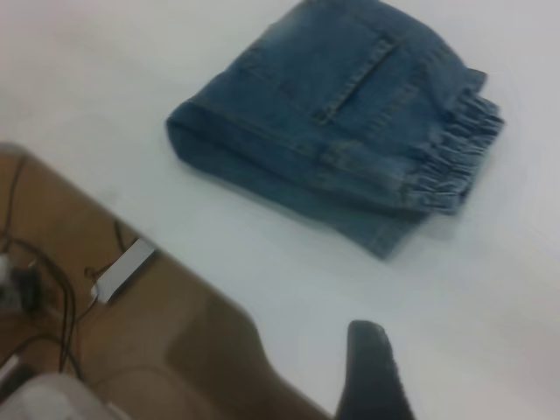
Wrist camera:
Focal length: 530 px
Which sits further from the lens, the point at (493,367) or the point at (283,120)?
point at (283,120)
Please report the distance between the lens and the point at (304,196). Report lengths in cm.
47.0
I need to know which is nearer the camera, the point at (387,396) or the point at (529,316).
point at (387,396)
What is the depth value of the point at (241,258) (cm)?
45.8
